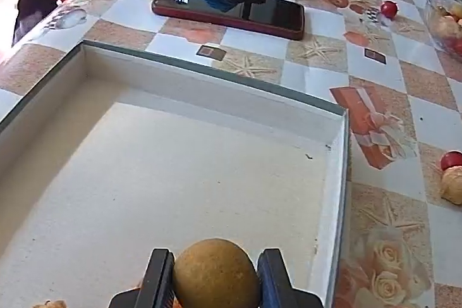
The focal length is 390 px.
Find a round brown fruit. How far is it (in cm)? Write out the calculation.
Location: (216, 285)
Endpoints: (179, 303), (253, 266)
Apparent size = √((253 − 179)² + (303 − 266)²) = 83 px
Physical size ≈ 2.3 cm
Depth = focal length × physical size / apparent size = 390 × 2.3 / 83 = 10.8 cm
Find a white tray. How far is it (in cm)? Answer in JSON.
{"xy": [161, 87], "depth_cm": 28.8}
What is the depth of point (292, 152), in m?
0.269
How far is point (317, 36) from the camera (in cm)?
38.7
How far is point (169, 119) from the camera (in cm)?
27.8
